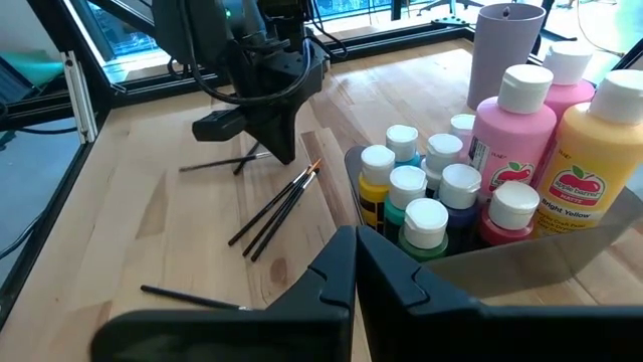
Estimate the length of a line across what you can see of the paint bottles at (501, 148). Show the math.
Physical size ≈ 9.8 cm
Endpoints: (480, 199), (538, 66)
Size in the image = √((538 − 480)² + (199 − 66)²) = 145 px
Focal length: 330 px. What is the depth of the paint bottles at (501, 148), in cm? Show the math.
Depth = focal length × physical size / size in the image = 330 × 9.8 / 145 = 22.3 cm
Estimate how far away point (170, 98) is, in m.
0.61
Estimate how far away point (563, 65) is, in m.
0.23
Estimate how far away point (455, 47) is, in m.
0.67
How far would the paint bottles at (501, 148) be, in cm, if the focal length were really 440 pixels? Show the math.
Depth = focal length × physical size / size in the image = 440 × 9.8 / 145 = 29.7 cm
